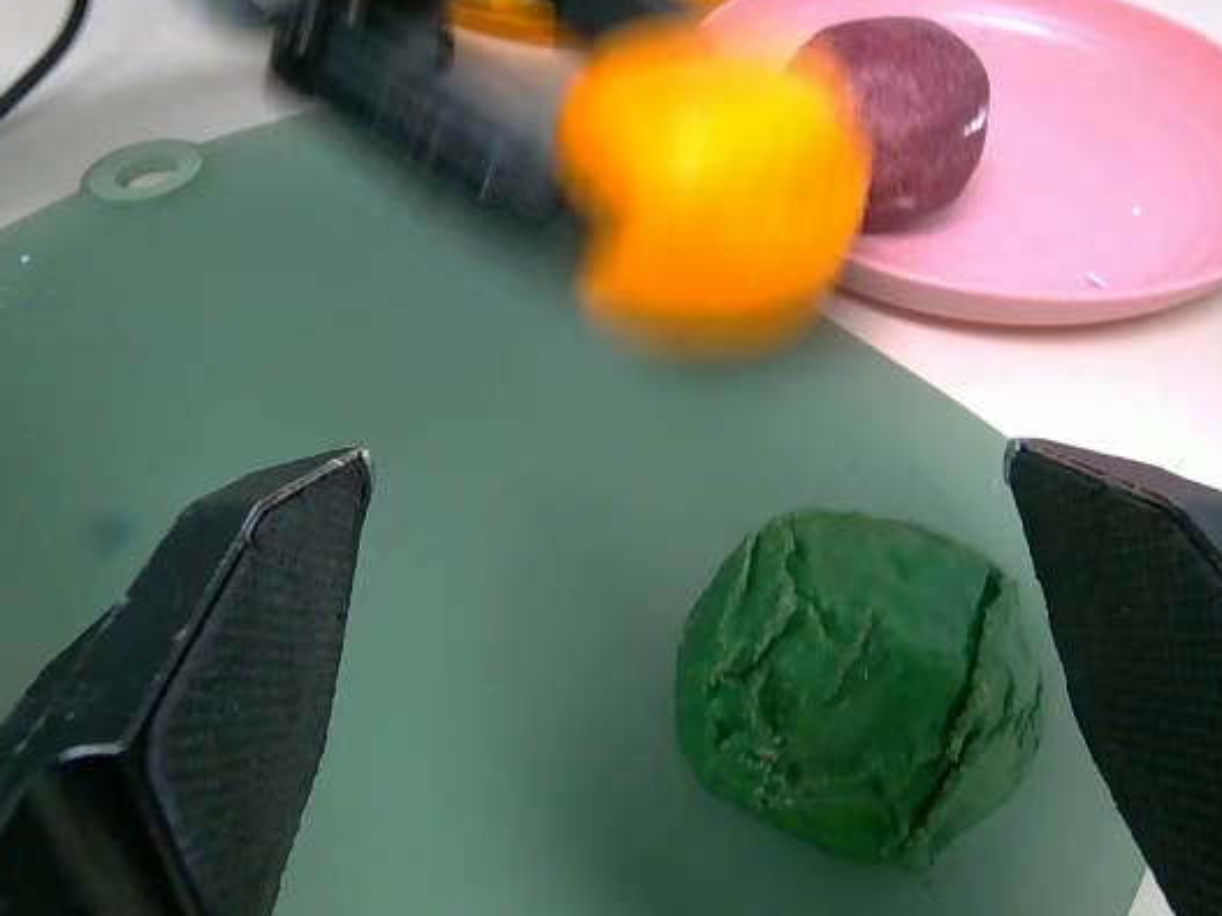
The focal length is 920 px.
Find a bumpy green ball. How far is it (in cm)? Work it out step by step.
Location: (861, 687)
Opposite edges: (796, 836), (929, 530)
Size in pixels = √((929 − 796)² + (836 − 530)²) = 334 px
Physical size ≈ 5.6 cm
Distance from the camera = focal length × physical size ÷ size in pixels = 920 × 5.6 ÷ 334 = 15.4 cm
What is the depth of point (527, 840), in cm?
15.7
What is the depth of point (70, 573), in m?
0.196
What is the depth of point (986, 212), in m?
0.277
